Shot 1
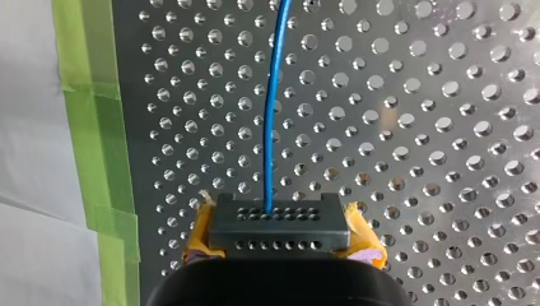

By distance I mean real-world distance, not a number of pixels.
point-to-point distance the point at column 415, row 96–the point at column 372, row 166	1.9 inches.
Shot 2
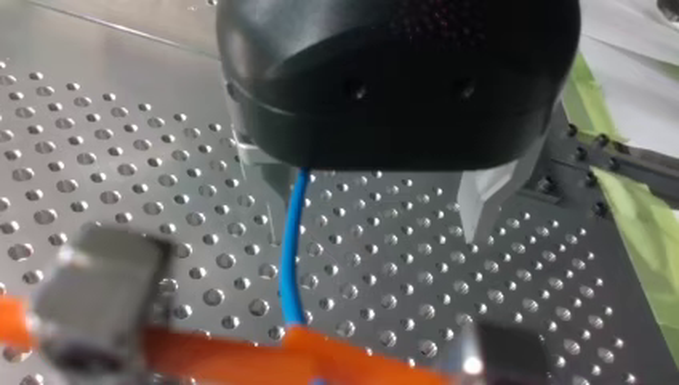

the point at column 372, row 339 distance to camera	8.7 inches.
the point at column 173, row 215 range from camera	9.3 inches.
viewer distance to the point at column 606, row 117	17.2 inches.
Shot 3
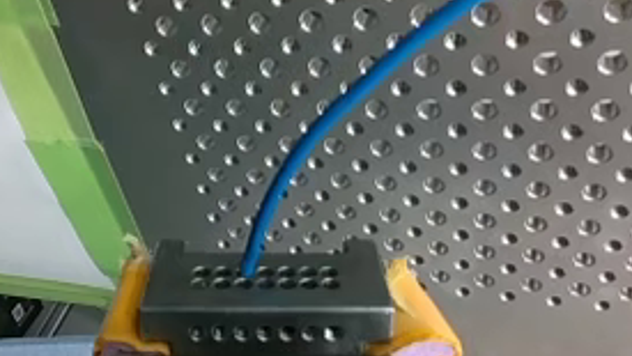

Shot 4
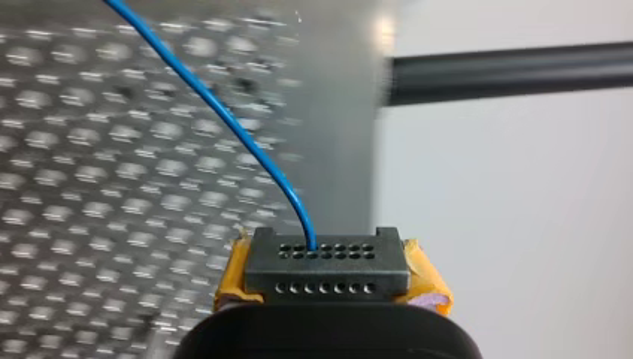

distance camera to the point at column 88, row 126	8.9 inches.
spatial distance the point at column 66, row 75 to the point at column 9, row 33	1.2 inches.
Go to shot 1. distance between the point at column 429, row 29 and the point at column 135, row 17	7.1 inches.
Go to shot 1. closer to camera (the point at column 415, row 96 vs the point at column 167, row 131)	The point at column 415, row 96.
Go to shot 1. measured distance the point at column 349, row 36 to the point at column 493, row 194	4.8 inches.
